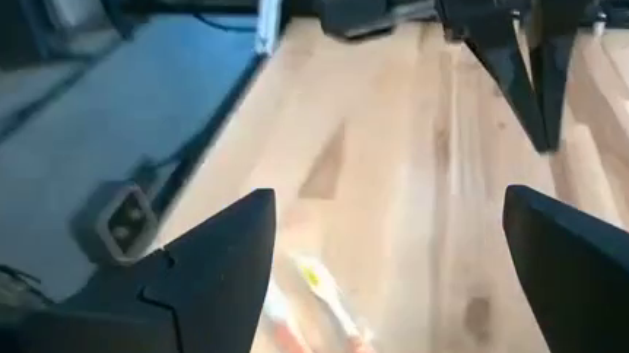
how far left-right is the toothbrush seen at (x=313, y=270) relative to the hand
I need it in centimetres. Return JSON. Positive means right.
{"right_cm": -4.0}
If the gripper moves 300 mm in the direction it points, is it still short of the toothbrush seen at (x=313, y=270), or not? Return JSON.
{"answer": false}
